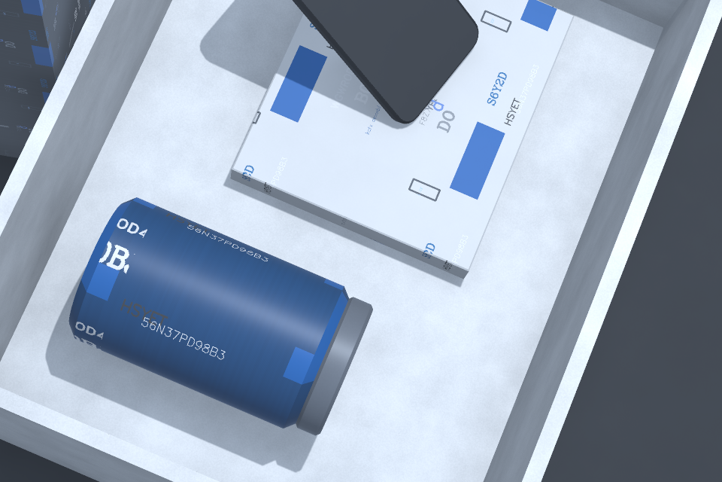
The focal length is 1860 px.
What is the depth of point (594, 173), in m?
1.128
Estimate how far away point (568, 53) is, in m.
1.145
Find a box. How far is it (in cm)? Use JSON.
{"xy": [417, 164], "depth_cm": 109.5}
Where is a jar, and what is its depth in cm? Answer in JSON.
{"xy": [218, 316], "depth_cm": 99.9}
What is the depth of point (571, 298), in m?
1.031
